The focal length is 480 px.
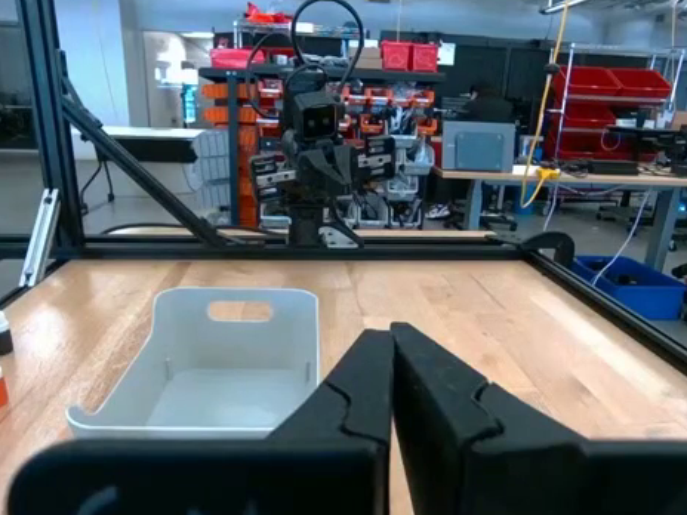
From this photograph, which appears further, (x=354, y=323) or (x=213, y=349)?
(x=354, y=323)

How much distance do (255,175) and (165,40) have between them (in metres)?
4.67

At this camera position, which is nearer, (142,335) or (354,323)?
(142,335)

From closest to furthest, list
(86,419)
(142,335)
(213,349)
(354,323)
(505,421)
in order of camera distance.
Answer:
(505,421) < (86,419) < (213,349) < (142,335) < (354,323)

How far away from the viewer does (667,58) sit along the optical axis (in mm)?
4769

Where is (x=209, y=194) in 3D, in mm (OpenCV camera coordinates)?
(-781, -366, 2789)

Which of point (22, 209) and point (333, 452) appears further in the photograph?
point (22, 209)

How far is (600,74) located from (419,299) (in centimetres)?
490.5

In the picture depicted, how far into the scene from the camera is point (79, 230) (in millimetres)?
723

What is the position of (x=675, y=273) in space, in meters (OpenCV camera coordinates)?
(1.869, 0.087, 2.673)

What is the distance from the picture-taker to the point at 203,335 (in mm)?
437

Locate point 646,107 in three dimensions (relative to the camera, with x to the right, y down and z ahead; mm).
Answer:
(2938, -1458, 4615)

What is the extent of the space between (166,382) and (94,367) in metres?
0.09

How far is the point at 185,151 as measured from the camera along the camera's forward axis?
4.47 m

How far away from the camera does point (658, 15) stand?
479.5 centimetres

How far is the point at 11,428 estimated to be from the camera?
0.36 metres

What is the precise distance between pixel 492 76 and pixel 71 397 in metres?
4.91

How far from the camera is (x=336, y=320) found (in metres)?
0.56

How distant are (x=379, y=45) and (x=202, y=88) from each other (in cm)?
106.1

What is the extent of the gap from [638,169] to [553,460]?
309.4cm

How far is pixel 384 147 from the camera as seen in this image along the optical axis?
1.991 feet

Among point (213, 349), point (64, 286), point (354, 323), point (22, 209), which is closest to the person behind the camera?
point (213, 349)

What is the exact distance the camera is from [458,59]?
4568mm
